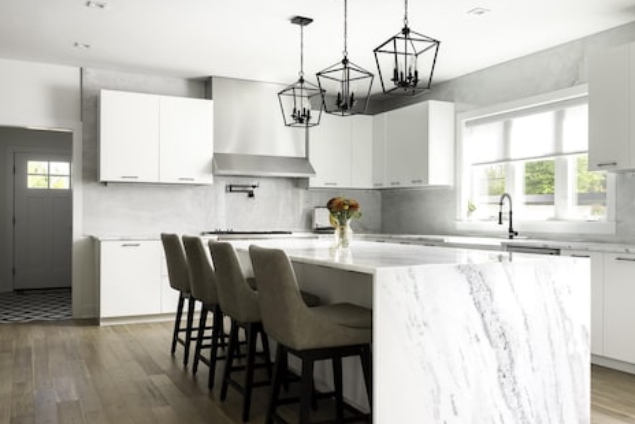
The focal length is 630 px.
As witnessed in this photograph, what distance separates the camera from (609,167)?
437cm

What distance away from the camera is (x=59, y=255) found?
8.90 meters

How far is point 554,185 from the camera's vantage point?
5.44 meters

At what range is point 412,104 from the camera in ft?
23.6

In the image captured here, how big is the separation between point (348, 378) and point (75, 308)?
399 centimetres

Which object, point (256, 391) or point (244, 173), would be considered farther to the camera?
point (244, 173)

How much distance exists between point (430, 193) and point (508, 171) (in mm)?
1178

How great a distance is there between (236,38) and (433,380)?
3.61 m

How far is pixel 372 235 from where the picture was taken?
23.1 feet

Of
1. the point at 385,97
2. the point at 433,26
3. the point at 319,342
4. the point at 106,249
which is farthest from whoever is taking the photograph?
the point at 385,97

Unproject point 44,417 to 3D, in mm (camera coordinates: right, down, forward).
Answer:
(-1409, 1064, 3377)

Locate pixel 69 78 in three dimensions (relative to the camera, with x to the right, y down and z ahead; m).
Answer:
(-2.50, -1.35, 6.48)

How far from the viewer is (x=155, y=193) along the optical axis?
22.4 ft

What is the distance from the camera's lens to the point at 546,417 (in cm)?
299

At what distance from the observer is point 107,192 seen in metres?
6.62

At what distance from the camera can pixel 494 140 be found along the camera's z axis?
6153mm

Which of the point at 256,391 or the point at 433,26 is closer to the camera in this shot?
the point at 256,391

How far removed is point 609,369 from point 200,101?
4.56 meters

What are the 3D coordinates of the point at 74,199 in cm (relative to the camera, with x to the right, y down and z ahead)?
(-244, -13, 648)

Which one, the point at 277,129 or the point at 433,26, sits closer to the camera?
the point at 433,26

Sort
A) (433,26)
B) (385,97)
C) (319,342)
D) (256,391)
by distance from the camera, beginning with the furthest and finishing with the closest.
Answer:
1. (385,97)
2. (433,26)
3. (256,391)
4. (319,342)

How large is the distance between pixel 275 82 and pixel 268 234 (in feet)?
5.58

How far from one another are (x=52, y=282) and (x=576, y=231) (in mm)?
6927
